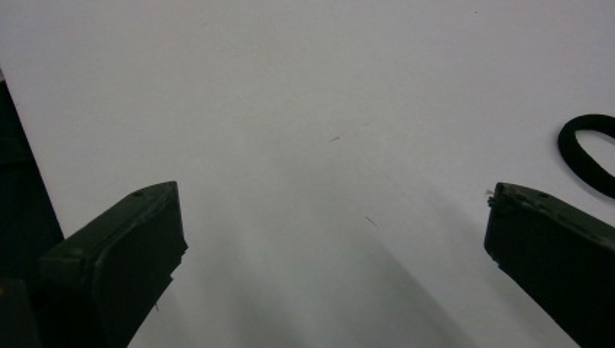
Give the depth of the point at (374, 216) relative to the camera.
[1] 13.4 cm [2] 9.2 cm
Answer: 1
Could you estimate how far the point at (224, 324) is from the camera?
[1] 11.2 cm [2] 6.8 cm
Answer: 1
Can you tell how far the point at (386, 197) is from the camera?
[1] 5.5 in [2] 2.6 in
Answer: 1
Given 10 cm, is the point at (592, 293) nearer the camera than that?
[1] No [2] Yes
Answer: 2
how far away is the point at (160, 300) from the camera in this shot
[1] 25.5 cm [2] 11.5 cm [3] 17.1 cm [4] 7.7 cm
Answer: 2
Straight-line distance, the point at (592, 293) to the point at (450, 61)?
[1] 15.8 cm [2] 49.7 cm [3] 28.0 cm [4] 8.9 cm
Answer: 1
